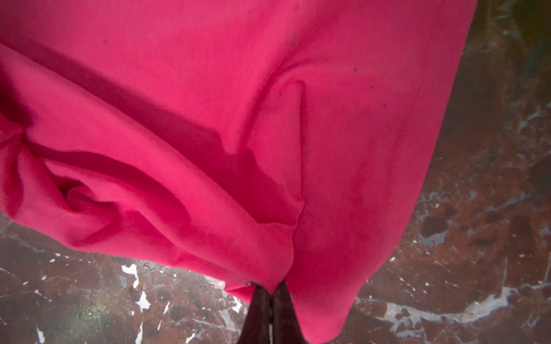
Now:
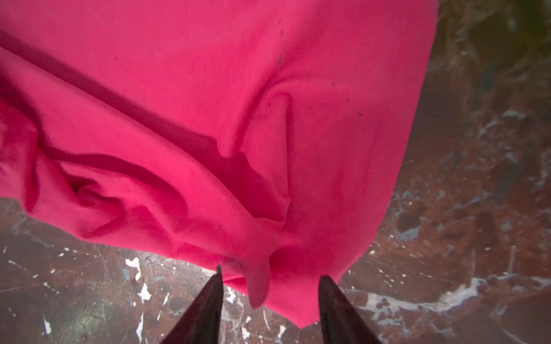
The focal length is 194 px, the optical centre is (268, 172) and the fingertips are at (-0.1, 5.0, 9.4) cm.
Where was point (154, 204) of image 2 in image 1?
[151, 213]
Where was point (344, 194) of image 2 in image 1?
[364, 196]
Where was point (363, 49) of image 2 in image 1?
[391, 26]
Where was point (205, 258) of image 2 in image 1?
[208, 268]
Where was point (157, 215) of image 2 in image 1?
[154, 224]
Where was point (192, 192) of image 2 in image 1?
[192, 199]
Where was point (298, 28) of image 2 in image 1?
[316, 2]
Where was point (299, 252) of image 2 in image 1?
[314, 261]
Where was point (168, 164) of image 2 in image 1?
[163, 166]
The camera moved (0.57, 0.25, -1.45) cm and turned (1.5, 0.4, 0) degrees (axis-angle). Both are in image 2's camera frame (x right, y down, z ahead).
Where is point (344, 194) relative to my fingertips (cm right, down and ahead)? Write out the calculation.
Match in image 1: (364, 196)
Lens distortion: small
With the camera's turn undone = (364, 196) rotated by (-1.5, -0.4, 0) degrees = (363, 201)
Shift in x = 363 - 344 = 19 px
Pixels from centre = 363 - 268 = 95 px
Depth = (focal length × move right - pixels from centre × move ahead) / shift = (194 × 0.57 - 95 × (-1.45)) / 19 = (110.58 - (-137.75)) / 19 = 248.33 / 19 = 13.1 cm
Right of the camera = (x - centre x) × depth / focal length = (344 - 268) × 13.1 / 194 = 5.1 cm
Down from the camera = (y - centre y) × depth / focal length = (194 - 172) × 13.1 / 194 = 1.5 cm
From the fingertips = (right, down, depth) - fingertips = (5.1, 1.5, 13.1) - (-0.1, 5.0, 9.4) = (5.2, -3.5, 3.7) cm
Between the fingers? no
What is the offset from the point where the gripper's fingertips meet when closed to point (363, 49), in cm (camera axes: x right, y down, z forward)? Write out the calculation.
Match in image 1: (391, 26)
Lens distortion: small
With the camera's turn undone = (391, 26) rotated by (-1.5, -0.4, 0) degrees = (387, 34)
Shift in x = 387 - 363 = 24 px
Pixels from centre = 387 - 268 = 119 px
Depth = (focal length × move right - pixels from centre × move ahead) / shift = (194 × 0.57 - 119 × (-1.45)) / 24 = (110.58 - (-172.55)) / 24 = 283.13 / 24 = 11.8 cm
Right of the camera ≈ 5.8 cm
Down from the camera ≈ -7.1 cm
From the fingertips = (right, down, depth) - fingertips = (5.8, -7.1, 11.8) - (-0.1, 5.0, 9.4) = (5.9, -12.1, 2.4) cm
Between the fingers? no
